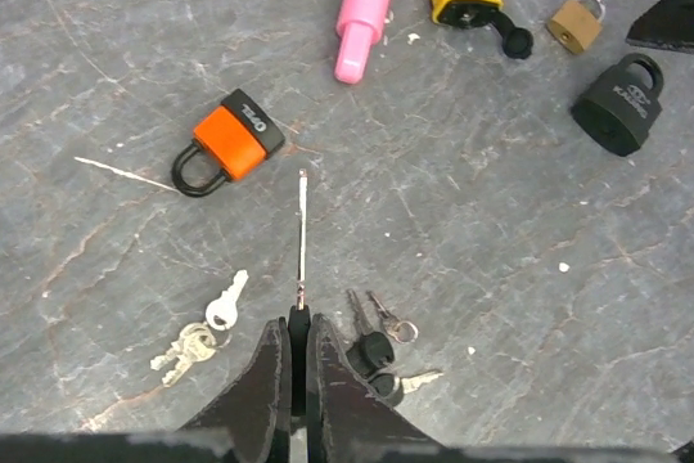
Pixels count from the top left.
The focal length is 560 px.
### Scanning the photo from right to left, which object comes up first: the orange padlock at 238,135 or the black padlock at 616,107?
the black padlock

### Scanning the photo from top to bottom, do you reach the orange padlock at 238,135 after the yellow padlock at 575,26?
yes

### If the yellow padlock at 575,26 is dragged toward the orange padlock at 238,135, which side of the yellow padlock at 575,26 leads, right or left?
left

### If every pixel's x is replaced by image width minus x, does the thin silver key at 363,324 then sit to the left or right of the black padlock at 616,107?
right

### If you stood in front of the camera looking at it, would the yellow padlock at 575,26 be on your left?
yes

